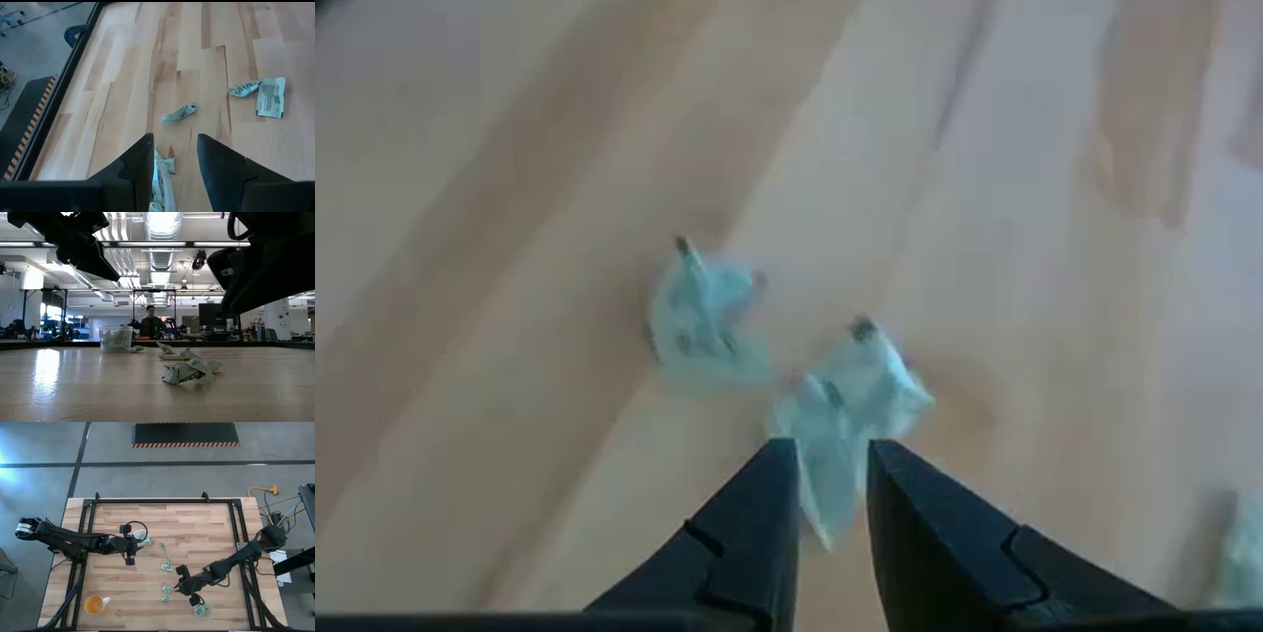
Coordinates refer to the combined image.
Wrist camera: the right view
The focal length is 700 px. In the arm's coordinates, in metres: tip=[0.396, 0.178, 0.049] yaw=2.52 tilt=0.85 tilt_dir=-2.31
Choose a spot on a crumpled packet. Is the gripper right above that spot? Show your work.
Crumpled packet: at (848, 395)
Where the gripper would land: (793, 555)
Gap right in the picture ≈ 0.014 m
Gap up in the picture ≈ 0.039 m
Picture right, in the arm's axes = (cos(yaw), sin(yaw)) = (cos(2.52), sin(2.52)) = (-0.813, 0.582)
Picture up, in the arm's axes = (-sin(yaw), cos(yaw)) = (-0.582, -0.813)
Move = gap right × picture right + gap up × picture up = 0.014 × (-0.813, 0.582) + 0.039 × (-0.582, -0.813) = (-0.034, -0.024) m
Target = tip + move = (0.396, 0.178) + (-0.034, -0.024) = (0.362, 0.154) m
Length of the move = √((-0.034)² + (-0.024)²) = 0.042 m
Lined up (within 0.02 m)? 0.042 ≥ 0.02, so no
